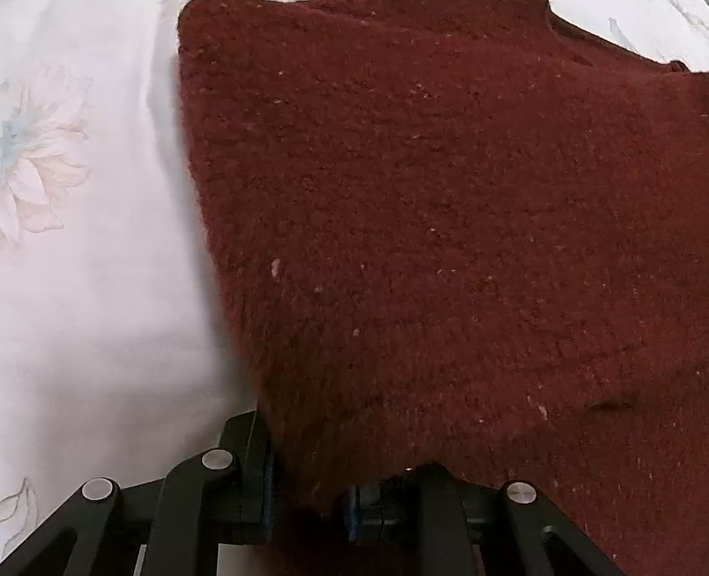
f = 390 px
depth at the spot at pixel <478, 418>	8.8 centimeters.
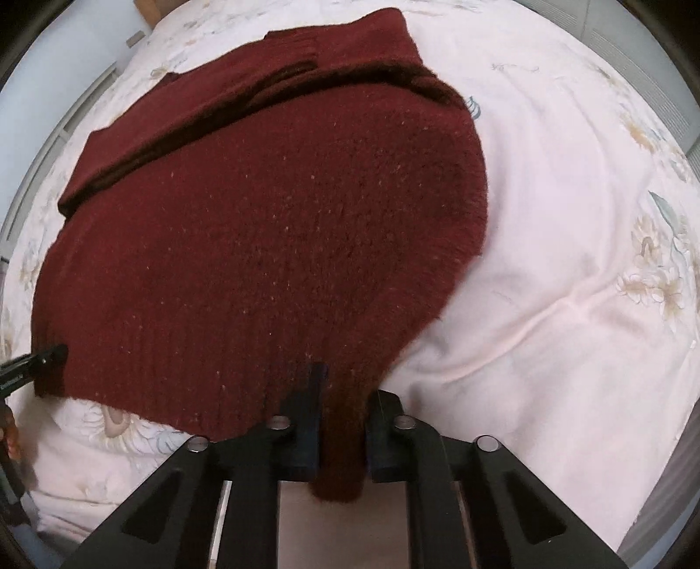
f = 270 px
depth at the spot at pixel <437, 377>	11.7 centimeters.
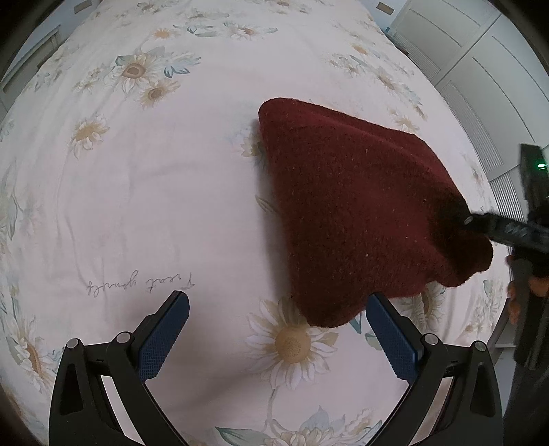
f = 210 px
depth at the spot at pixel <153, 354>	6.8 centimeters.
